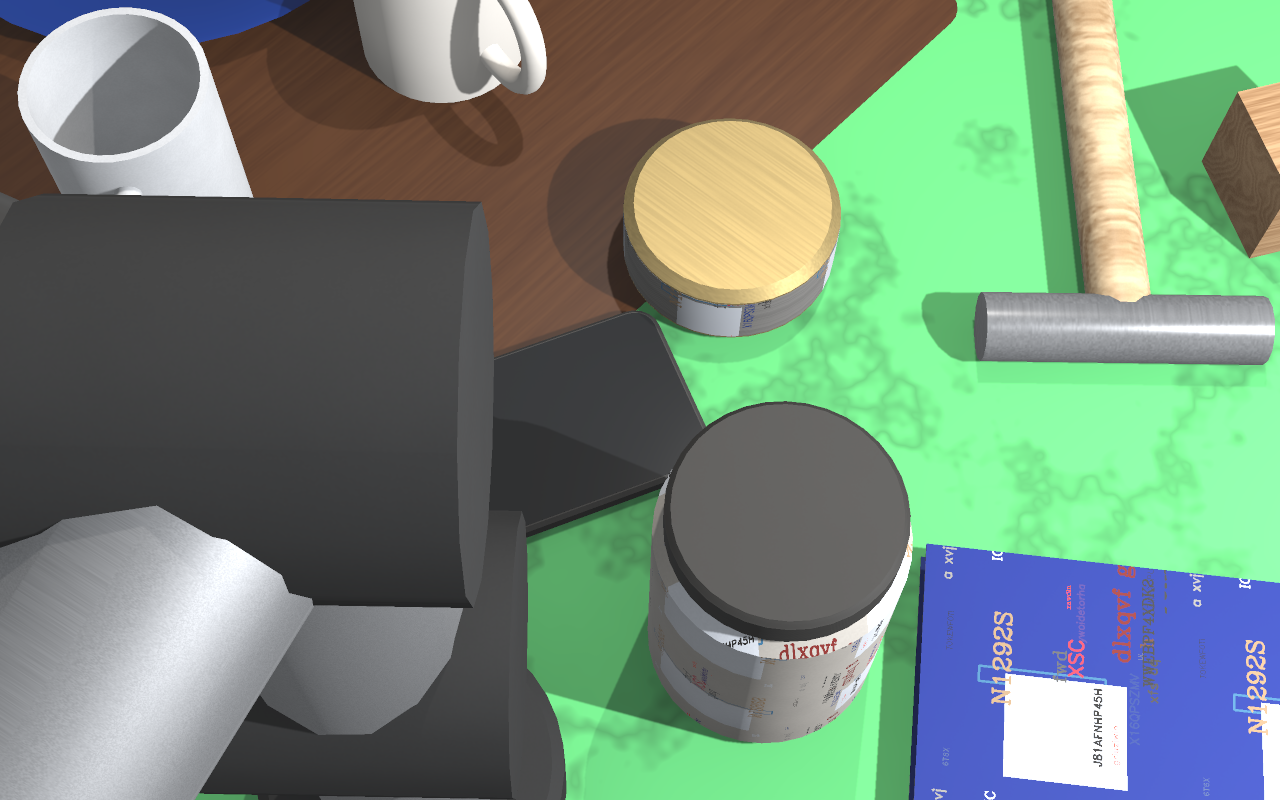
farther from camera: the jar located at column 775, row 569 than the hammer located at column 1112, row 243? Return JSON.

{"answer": false}

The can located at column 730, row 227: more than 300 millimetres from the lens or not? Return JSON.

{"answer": true}

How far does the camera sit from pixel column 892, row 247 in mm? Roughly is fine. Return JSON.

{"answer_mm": 728}

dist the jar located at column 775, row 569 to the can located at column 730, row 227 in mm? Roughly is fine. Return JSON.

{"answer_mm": 193}

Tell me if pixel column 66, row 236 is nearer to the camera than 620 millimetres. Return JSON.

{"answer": true}

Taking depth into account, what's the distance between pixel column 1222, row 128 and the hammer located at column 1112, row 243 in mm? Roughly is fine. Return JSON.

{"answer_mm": 74}

